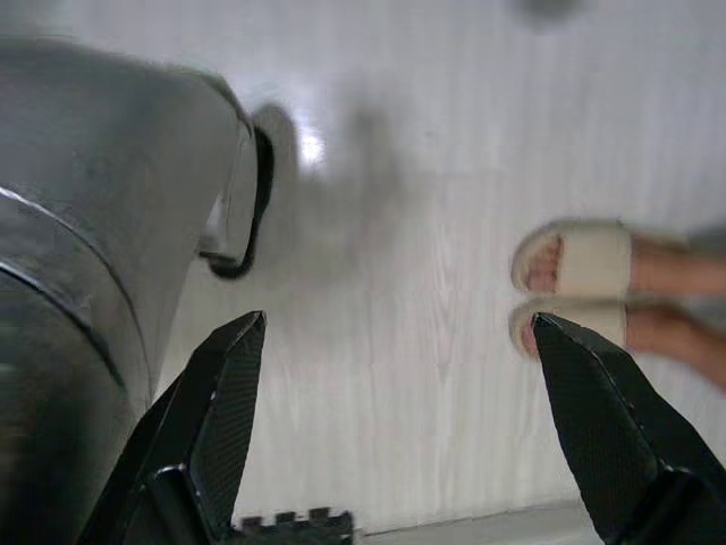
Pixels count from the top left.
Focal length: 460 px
The scene depth at the point at 500,47 is 21 in.
Looking through the camera, the point at 474,323 is about 24 in away.
From where the picture was taken, the point at 515,139 is about 22 in away.
The estimated depth of the point at 297,32 from the camera is 20 in.
The z-distance from the camera to the point at 647,166 is 23 in.
